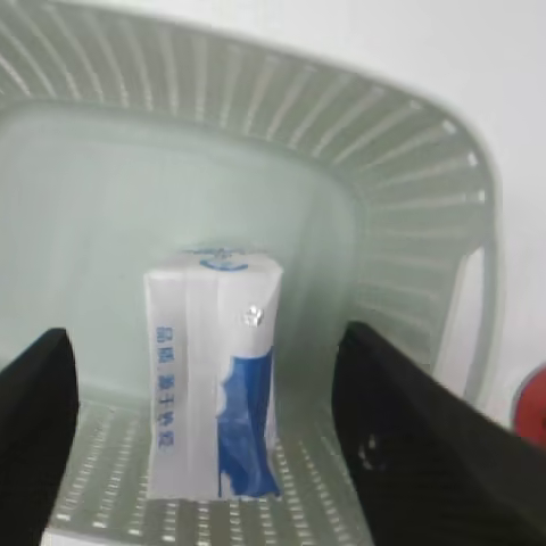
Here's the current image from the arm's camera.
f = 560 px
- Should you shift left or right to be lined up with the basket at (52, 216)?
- Left.
